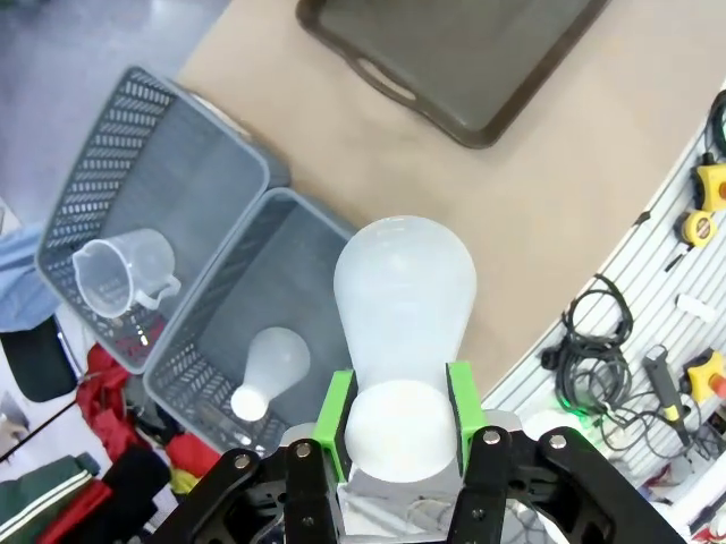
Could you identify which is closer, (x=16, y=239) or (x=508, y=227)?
(x=508, y=227)

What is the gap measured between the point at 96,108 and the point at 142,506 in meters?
1.618

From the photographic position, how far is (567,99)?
43.7 cm

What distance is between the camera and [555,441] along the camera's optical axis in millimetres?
95

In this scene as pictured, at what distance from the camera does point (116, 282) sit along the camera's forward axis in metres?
0.493

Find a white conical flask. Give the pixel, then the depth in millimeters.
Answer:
(403,300), 179 millimeters

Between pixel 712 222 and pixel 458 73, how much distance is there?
0.531m

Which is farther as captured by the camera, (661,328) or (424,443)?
(661,328)

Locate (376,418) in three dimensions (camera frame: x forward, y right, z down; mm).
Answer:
(123, 3, 44)

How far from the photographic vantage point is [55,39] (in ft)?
4.381

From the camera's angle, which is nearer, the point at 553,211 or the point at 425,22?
the point at 425,22

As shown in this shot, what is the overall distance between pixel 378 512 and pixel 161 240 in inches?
61.50

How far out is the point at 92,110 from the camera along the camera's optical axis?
141.4 cm

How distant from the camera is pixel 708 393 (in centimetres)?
58.1

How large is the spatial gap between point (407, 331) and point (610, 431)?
682mm

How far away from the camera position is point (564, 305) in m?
0.502

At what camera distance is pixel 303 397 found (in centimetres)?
56.0

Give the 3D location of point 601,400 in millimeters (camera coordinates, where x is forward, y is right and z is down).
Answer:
(626, 418, 217)
